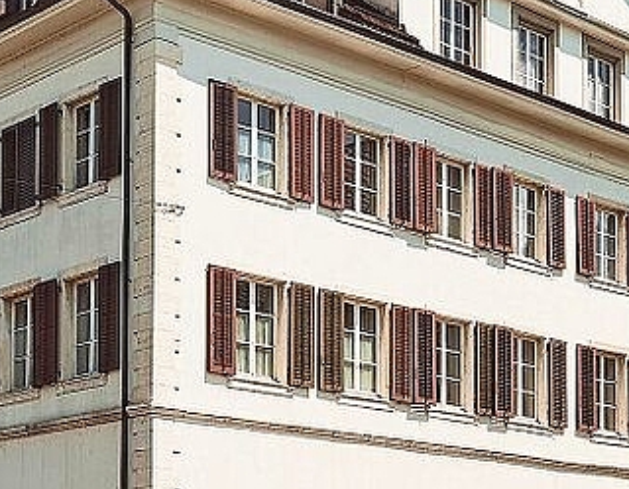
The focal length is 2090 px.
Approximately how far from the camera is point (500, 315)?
40.0m

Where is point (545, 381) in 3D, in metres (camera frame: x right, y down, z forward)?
(4.52, 2.70, 41.04)

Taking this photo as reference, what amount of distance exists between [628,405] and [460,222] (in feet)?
21.1

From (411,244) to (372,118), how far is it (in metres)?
2.42

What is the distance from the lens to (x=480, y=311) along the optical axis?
3954cm

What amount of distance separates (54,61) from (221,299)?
5.50 meters

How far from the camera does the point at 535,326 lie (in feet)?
134

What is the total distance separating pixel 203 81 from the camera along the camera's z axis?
3455cm

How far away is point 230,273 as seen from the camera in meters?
34.3

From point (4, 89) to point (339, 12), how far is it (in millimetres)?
6134

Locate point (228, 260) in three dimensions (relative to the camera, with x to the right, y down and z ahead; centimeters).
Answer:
(-141, 26, 3448)

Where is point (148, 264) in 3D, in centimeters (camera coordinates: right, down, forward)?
(-266, 31, 3344)

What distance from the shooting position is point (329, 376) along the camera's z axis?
3583 cm

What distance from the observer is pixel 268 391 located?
114 ft

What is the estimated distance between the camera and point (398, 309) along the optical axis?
1482 inches

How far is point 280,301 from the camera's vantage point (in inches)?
1393

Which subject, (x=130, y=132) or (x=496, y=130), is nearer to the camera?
(x=130, y=132)

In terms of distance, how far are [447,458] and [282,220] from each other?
19.3 ft

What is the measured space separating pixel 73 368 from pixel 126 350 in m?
1.83
